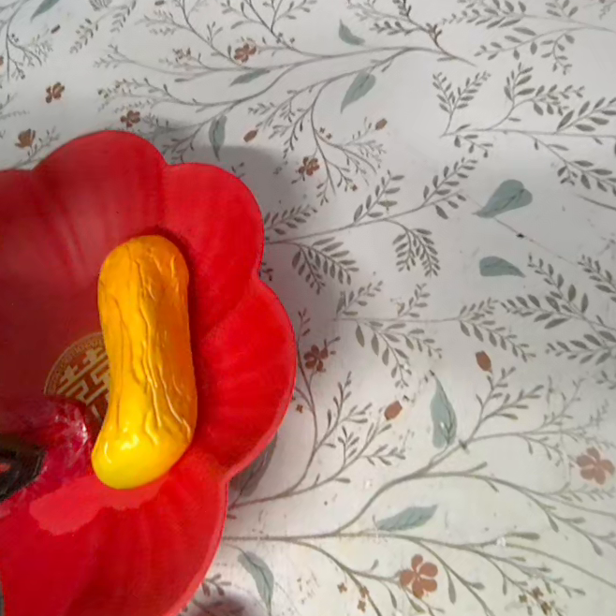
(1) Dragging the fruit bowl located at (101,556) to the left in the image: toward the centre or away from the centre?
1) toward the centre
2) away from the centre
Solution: 2
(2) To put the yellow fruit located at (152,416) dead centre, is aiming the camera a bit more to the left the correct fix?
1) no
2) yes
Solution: 2
